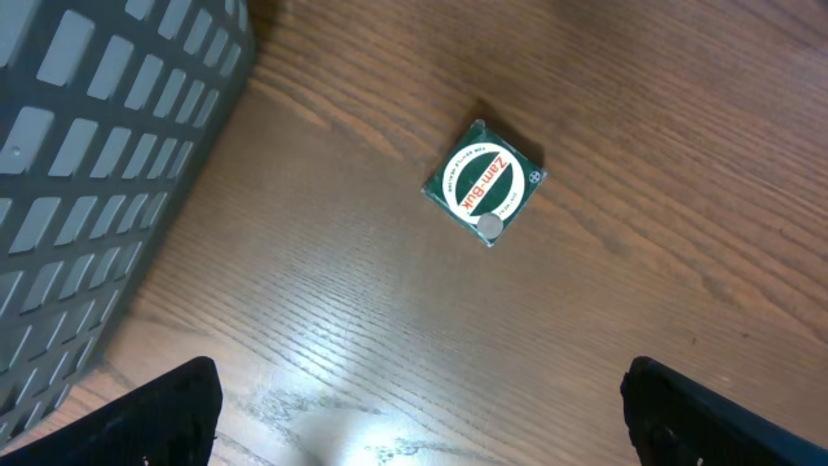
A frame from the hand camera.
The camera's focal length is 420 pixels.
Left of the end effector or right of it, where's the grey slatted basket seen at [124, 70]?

My answer: left.

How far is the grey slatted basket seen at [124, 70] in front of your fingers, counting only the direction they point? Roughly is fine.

The grey slatted basket seen at [124, 70] is 12 cm ahead.

